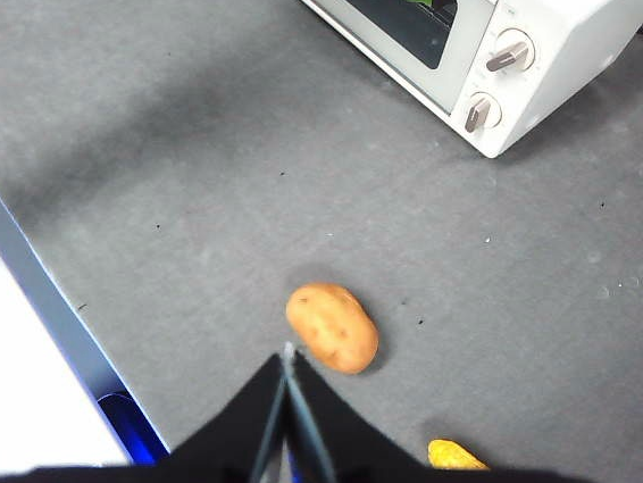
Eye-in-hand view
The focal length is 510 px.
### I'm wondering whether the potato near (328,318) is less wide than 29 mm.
No.

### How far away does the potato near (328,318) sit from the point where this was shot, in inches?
17.3 in.

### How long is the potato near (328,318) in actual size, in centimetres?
8.9 cm.

